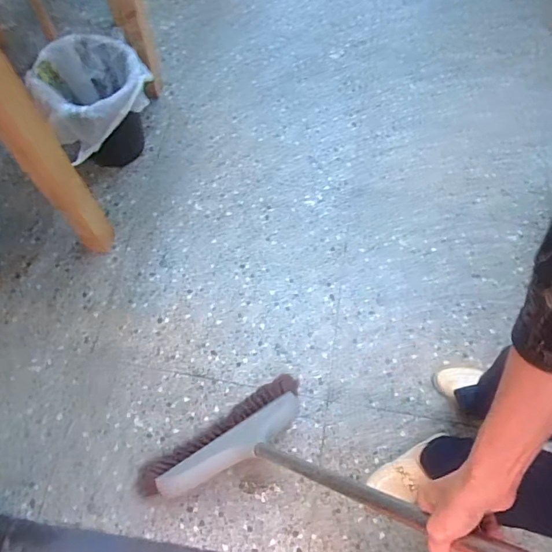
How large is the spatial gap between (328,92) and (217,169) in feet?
1.538

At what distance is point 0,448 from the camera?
0.996m

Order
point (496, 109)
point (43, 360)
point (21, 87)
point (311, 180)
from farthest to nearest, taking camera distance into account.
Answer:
point (496, 109) → point (311, 180) → point (43, 360) → point (21, 87)

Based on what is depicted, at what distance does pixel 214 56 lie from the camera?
145.4cm

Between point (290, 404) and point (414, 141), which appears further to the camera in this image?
point (414, 141)

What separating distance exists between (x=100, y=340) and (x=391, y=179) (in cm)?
93.6

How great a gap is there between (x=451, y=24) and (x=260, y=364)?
141.9cm

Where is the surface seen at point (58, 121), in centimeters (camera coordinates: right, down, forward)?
(-51.7, -36.6, 103.1)

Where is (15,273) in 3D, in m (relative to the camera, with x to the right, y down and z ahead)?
(-0.682, -0.007, 1.139)

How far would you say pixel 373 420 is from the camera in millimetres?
1054

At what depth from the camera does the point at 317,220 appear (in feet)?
4.088

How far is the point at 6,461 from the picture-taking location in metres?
0.986

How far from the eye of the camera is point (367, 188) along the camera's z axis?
1.292 metres

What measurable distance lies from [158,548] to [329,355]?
1.886 feet

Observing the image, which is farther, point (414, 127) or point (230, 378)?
point (414, 127)

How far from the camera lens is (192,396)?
3.444 feet

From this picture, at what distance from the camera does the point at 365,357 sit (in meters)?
1.108

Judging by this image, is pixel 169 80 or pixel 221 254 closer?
pixel 221 254

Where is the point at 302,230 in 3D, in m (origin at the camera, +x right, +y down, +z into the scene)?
(0.075, -0.129, 1.231)

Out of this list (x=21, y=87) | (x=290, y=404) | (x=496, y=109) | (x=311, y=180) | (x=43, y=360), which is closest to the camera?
(x=21, y=87)

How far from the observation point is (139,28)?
1264 millimetres

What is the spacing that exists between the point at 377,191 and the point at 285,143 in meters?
0.324

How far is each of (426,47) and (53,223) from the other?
1.361 meters
